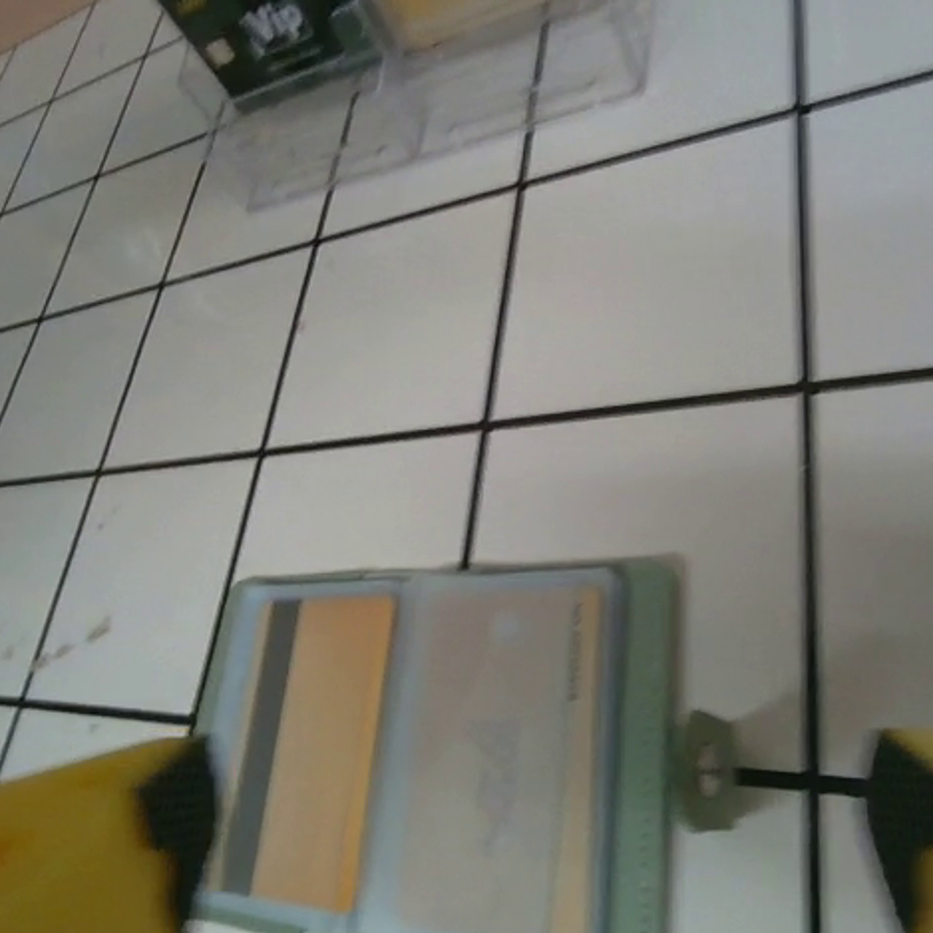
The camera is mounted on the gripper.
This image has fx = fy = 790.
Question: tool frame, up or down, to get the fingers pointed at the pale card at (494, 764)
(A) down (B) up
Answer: A

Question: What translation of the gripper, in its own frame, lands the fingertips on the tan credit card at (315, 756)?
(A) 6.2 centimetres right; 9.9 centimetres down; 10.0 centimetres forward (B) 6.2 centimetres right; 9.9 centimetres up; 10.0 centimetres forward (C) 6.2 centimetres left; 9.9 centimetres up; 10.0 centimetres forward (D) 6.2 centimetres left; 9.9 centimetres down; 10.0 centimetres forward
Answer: D

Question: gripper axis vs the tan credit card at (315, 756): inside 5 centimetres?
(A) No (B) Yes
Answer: A

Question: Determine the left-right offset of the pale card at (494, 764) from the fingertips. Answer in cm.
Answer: 1.0 centimetres left.

